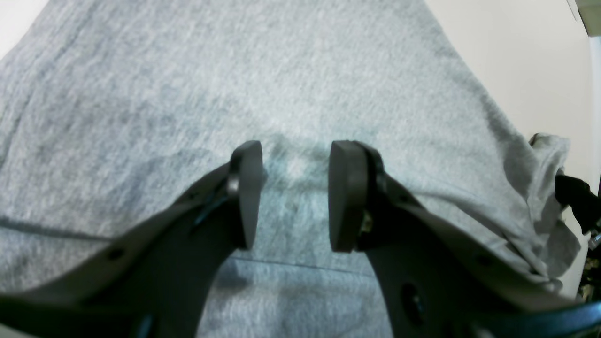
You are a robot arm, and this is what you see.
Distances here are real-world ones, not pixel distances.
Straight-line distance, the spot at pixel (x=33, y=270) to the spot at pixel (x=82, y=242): 22 millimeters.
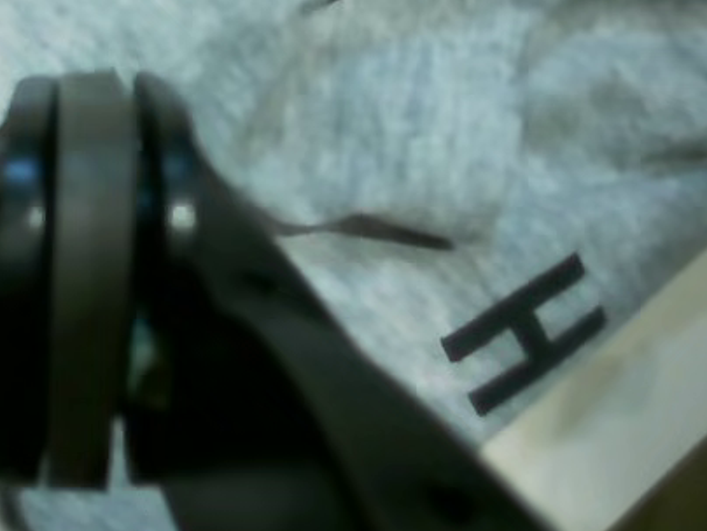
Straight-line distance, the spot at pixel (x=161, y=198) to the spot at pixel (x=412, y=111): 105 millimeters.
